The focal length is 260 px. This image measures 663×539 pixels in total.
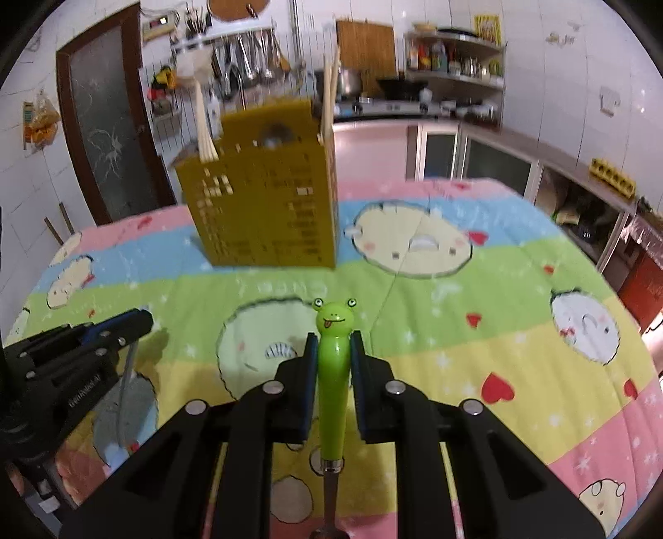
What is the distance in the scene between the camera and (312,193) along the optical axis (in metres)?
0.215

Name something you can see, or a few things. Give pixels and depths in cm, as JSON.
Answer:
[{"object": "green frog-headed utensil", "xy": [333, 373], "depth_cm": 10.8}, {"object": "pastel cartoon-print cloth", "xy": [476, 373], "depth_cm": 15.6}, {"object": "blurred yellow perforated plastic holder", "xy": [265, 207], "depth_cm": 22.7}]

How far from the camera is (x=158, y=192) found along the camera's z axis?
1295mm

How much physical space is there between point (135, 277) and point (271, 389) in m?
0.320

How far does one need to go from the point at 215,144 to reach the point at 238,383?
261 mm

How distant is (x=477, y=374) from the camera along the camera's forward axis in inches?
6.08

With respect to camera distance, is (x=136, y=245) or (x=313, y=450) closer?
(x=313, y=450)

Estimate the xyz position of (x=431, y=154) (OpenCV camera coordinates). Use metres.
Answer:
(0.561, -0.667, 1.259)

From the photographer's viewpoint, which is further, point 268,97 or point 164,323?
point 268,97

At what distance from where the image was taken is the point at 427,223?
0.300m

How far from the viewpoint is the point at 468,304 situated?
20.2 centimetres

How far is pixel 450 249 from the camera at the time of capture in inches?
10.21

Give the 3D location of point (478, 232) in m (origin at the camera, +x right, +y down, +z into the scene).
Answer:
(0.183, -0.050, 0.281)

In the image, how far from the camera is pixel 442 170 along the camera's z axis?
135.9 centimetres

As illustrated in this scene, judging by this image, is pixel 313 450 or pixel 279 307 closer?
pixel 313 450

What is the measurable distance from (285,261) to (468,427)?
23.7cm

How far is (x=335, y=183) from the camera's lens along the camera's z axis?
24.5 centimetres

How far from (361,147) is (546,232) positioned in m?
1.062
